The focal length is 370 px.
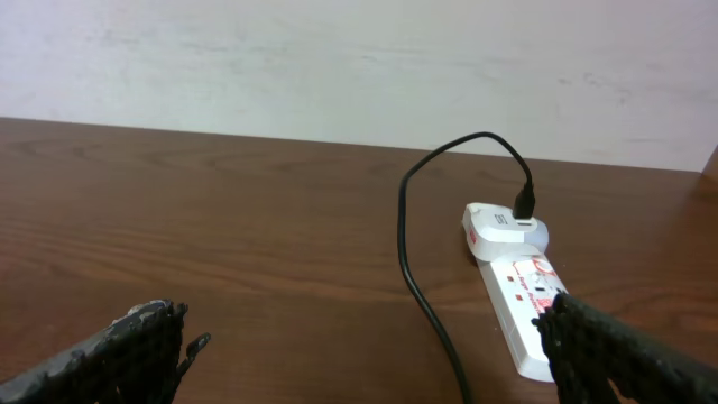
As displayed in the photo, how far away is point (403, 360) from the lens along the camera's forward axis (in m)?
0.273

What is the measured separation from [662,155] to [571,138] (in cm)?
16.6

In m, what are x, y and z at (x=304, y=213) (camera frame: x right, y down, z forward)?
(-0.061, 0.016, 0.436)

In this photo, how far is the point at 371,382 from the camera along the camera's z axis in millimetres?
257

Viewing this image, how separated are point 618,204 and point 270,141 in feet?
1.736

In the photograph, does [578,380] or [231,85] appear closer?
[578,380]

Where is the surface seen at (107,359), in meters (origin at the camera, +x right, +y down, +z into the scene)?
(-0.048, 0.031, 0.069)

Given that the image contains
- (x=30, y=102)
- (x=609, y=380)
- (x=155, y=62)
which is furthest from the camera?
(x=30, y=102)

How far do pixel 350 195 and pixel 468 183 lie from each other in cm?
17.3

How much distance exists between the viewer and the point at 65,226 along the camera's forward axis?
1.300ft

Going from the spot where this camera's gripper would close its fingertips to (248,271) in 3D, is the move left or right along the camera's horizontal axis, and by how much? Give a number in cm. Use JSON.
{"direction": "left", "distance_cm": 10.2}

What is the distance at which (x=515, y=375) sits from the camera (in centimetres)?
26.7

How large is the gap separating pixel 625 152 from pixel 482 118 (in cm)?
26.0

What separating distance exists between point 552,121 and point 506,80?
0.364ft

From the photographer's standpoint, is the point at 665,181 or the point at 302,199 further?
the point at 665,181

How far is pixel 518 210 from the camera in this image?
342 mm

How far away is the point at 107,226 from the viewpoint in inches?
15.73

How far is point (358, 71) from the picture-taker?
567mm

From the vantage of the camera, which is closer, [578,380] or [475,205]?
[578,380]

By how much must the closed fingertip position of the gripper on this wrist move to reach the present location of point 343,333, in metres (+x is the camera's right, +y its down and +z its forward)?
(-0.009, 0.072, 0.197)

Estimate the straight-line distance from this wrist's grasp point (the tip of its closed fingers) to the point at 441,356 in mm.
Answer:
212

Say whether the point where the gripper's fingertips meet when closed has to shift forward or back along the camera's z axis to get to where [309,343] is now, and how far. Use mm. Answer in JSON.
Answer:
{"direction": "forward", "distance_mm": 188}

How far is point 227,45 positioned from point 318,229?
34.1 cm

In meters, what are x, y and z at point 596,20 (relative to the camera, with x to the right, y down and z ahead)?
(0.344, -0.257, 0.516)

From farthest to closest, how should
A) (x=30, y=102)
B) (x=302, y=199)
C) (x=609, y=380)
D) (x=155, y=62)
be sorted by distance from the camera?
(x=30, y=102)
(x=155, y=62)
(x=302, y=199)
(x=609, y=380)

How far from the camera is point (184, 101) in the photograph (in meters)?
0.600

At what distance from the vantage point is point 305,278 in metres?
0.342
